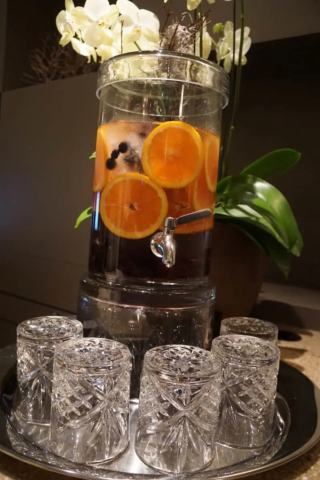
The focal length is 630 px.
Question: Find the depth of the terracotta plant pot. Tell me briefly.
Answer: About 38.1 in.

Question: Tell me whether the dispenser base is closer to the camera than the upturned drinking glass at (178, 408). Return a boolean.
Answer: False

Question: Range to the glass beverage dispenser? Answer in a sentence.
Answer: It's roughly 29.6 in from the lens.

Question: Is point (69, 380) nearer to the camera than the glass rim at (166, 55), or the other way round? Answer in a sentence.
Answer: That's point (69, 380).

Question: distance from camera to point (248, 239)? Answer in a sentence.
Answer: I'd say 38.2 in.

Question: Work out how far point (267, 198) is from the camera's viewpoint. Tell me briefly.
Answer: Maybe 35.8 in.

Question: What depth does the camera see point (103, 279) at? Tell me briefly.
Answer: Close to 31.7 in.

